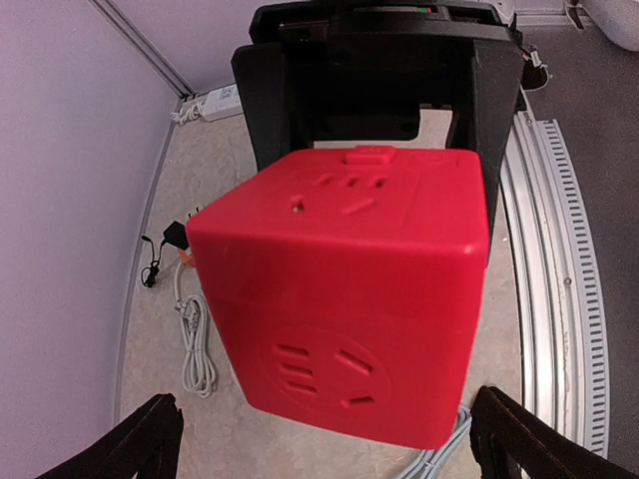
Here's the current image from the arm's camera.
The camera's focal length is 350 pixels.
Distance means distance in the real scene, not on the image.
Say how far pixel x=267, y=55 is from pixel x=392, y=448.
=> Looks like 46.5 cm.
How far is pixel x=70, y=404 from where the picture was taken?
=> That's 49.4 cm.
depth of pixel x=374, y=338
=> Approximately 6.2 cm.
Quick one: depth of pixel x=353, y=219?
=> That's 6.2 cm.
Is pixel x=392, y=448 in front of pixel x=272, y=136, as seen from the camera? Answer yes or no.
=> no
From the camera's point of view, which is nearer: pixel x=267, y=55 or pixel x=127, y=422?
=> Pixel x=127, y=422 is closer.
Compute the norm of the vector from pixel x=272, y=136 to pixel x=127, y=422.
=> Approximately 9.8 cm.
